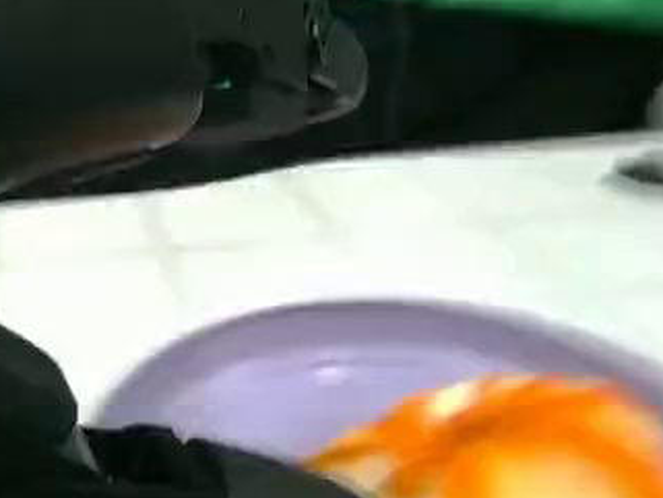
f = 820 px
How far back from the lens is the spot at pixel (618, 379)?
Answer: Around 30 centimetres
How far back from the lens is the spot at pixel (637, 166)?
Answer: Around 60 centimetres
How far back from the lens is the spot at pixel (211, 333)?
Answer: Around 31 centimetres
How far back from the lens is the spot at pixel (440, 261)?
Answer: Around 44 centimetres
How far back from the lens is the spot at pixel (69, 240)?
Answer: Around 45 centimetres
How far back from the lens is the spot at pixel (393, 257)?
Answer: Around 45 centimetres
